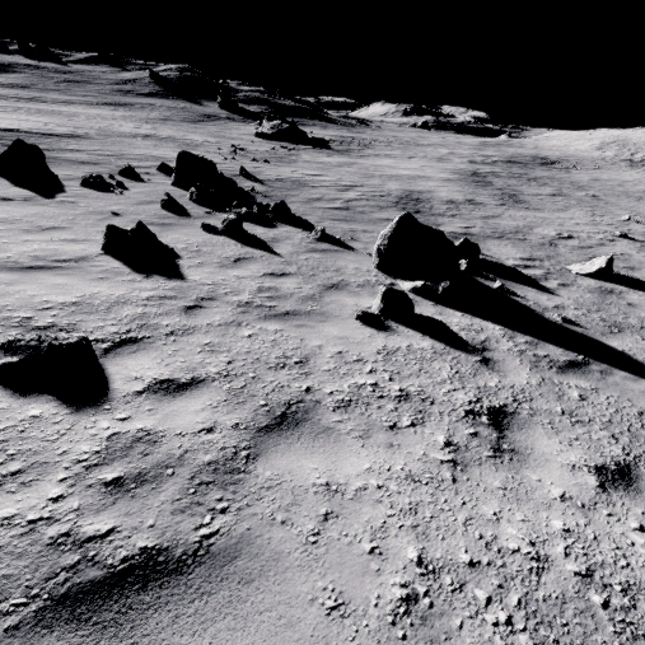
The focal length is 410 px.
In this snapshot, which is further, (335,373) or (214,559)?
(335,373)

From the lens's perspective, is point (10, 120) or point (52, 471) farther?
point (10, 120)

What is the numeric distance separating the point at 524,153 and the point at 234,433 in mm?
69166

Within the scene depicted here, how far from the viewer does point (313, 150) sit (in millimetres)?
38650

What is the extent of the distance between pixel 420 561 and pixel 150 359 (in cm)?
319

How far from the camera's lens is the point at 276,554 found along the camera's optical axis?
2496 millimetres

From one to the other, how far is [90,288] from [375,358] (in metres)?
4.22

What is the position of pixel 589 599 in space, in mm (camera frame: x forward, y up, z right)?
(2549, -1665, 1612)

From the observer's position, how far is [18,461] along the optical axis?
2847 millimetres

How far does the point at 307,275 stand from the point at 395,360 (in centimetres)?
341

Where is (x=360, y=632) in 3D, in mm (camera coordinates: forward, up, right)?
(2171, -1579, 195)

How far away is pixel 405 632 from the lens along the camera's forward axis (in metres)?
2.20

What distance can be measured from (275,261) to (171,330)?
152 inches

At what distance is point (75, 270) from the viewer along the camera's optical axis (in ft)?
21.3

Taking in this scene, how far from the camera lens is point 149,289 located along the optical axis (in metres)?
6.18

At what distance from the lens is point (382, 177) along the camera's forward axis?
24960 millimetres

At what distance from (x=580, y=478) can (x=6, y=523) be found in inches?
166

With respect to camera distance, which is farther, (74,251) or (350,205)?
(350,205)

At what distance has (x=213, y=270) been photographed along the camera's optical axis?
750cm

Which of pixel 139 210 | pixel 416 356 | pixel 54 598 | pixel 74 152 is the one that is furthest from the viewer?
pixel 74 152

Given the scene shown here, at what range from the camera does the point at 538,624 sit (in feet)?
7.75

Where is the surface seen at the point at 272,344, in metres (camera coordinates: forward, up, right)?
(5.09, -0.25, -0.62)

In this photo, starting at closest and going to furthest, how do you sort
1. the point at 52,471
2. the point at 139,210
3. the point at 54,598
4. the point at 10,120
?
the point at 54,598 < the point at 52,471 < the point at 139,210 < the point at 10,120
